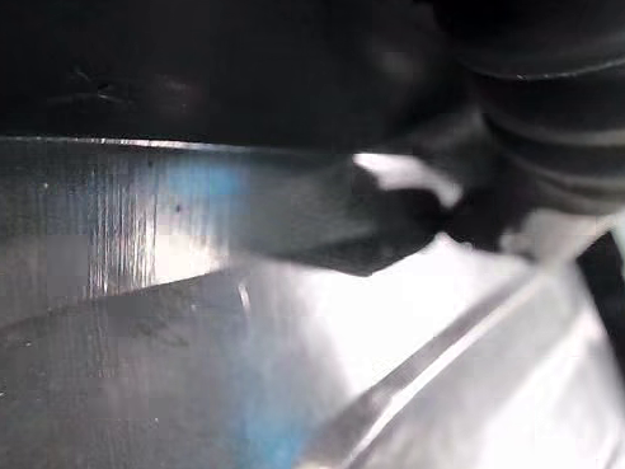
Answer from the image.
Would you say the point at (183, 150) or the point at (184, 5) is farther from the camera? the point at (183, 150)
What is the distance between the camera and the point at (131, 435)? roughly 6.9cm
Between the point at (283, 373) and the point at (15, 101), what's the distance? roughly 7.9cm
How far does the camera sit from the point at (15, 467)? roughly 5.8cm
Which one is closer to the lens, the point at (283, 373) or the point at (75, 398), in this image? the point at (75, 398)
